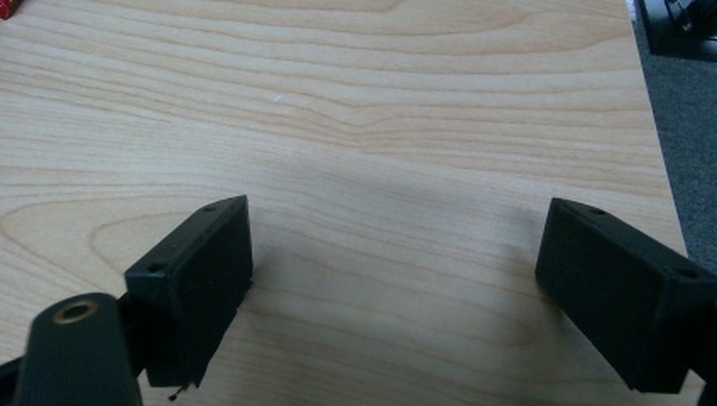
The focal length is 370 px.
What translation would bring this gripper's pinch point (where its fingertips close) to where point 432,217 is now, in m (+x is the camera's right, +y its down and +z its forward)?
(0.014, -0.002, 0.000)

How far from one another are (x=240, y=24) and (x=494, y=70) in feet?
0.34

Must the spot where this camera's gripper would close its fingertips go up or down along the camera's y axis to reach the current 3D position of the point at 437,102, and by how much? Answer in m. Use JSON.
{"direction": "up", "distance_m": 0.043}

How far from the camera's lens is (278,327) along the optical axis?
0.10 m

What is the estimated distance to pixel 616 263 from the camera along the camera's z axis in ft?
0.23

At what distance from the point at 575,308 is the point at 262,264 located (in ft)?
0.26

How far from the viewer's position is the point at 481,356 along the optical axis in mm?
95

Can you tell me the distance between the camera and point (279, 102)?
0.436 feet

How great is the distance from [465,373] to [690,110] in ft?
3.82

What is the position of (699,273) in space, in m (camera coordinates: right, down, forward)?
(0.057, 0.012, 0.061)

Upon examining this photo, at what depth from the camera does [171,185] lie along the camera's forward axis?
118 millimetres

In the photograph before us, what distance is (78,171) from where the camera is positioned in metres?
0.12

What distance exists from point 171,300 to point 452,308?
0.07 meters

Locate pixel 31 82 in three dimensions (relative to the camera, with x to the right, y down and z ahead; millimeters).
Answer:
(-124, -46, 139)

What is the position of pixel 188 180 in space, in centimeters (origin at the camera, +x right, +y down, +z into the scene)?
(-5.5, -0.7, 11.9)

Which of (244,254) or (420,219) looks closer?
(244,254)

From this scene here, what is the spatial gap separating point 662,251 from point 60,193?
6.26 inches

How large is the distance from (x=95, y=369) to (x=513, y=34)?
0.551 ft

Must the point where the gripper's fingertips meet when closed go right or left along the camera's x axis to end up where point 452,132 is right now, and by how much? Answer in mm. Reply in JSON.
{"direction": "right", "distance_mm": 24}

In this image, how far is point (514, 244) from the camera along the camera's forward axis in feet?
0.36

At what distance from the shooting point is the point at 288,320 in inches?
3.90

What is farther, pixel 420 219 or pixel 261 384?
pixel 420 219

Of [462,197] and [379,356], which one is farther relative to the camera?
[462,197]

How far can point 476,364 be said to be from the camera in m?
0.09

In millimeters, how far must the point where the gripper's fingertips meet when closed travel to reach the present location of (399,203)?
8
